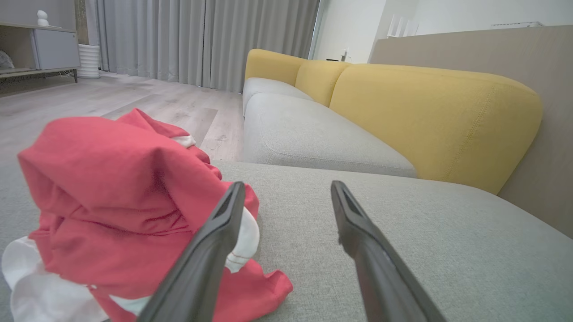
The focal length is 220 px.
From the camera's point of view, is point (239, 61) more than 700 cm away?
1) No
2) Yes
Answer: 1) No
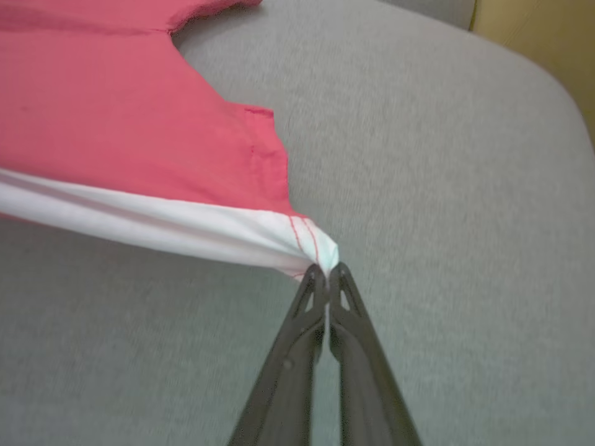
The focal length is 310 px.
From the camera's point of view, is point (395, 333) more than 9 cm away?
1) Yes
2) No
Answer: 1) Yes
